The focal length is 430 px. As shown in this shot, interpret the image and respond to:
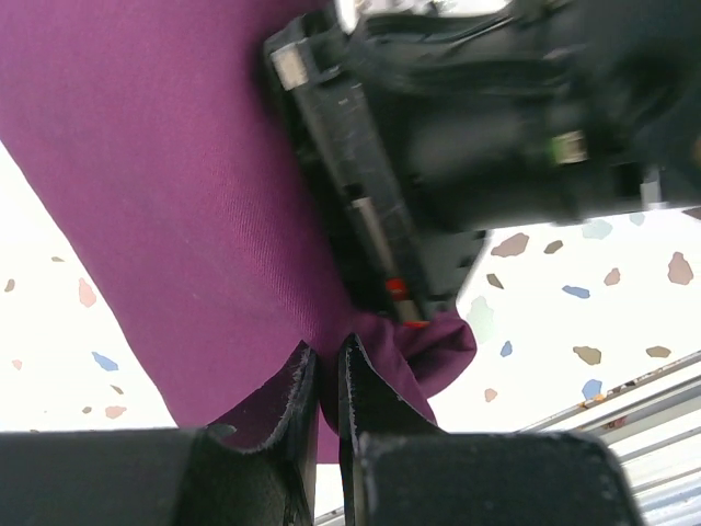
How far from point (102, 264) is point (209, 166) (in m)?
0.135

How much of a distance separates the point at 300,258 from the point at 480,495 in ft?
0.367

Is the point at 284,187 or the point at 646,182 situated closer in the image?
the point at 646,182

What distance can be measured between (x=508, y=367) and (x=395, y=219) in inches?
7.02

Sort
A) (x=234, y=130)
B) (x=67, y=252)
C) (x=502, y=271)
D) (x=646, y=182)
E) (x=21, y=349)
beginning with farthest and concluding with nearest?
1. (x=21, y=349)
2. (x=67, y=252)
3. (x=502, y=271)
4. (x=234, y=130)
5. (x=646, y=182)

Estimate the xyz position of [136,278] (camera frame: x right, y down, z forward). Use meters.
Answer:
(-0.118, 0.007, 0.227)

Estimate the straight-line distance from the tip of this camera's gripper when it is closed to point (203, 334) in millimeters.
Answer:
107

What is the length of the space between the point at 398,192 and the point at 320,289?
41 mm

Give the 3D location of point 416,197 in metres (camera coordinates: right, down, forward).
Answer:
(0.017, -0.020, 0.123)

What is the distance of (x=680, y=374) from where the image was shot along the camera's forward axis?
0.829ft

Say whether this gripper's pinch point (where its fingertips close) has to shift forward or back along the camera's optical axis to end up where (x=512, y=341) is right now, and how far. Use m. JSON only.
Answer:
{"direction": "forward", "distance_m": 0.107}

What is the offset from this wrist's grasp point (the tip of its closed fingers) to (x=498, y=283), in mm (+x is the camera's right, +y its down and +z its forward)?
(88, -15, 94)

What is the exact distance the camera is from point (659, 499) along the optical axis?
0.936ft

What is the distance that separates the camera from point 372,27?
11.4 centimetres

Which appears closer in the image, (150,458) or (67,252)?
(150,458)

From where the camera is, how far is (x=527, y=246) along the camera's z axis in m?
0.232

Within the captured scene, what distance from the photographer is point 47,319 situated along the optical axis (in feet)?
0.937

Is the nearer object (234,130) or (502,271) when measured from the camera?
(234,130)

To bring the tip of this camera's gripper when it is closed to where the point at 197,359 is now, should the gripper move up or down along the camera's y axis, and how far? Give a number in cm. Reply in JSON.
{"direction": "down", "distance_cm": 2.8}

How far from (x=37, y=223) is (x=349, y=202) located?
0.233 metres

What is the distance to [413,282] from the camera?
5.17 inches

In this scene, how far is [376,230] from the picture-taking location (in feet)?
0.423

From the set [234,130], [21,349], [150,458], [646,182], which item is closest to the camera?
[150,458]

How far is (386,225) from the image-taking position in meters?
0.127

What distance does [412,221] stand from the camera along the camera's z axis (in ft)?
0.404

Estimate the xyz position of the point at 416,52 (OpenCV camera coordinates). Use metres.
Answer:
(0.016, -0.058, 0.115)
